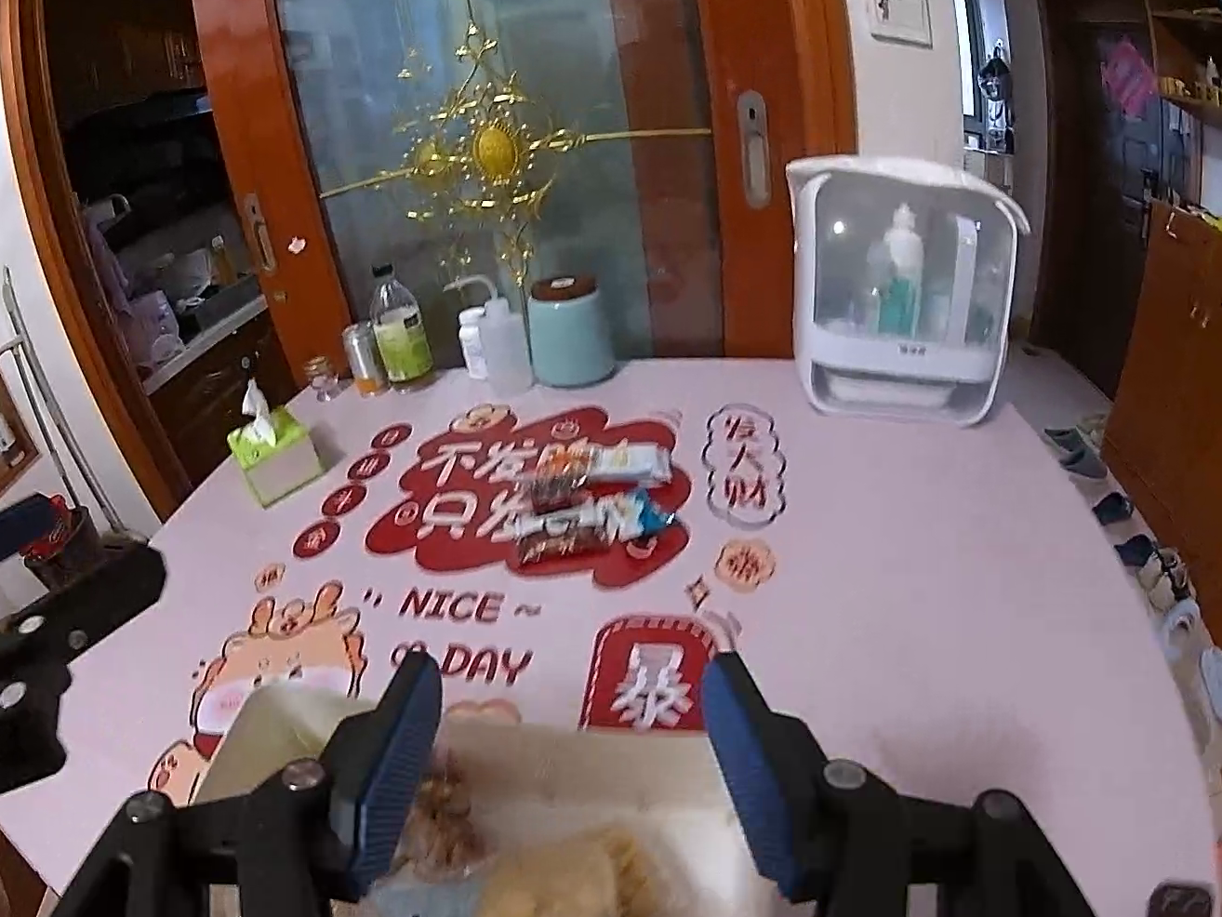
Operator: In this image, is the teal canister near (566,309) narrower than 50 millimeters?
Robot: Nope.
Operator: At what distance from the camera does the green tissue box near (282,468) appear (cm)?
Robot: Roughly 62.8 centimeters.
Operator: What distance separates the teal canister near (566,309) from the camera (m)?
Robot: Roughly 0.678 meters.
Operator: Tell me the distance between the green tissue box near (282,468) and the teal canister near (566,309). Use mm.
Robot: Roughly 403 millimeters.
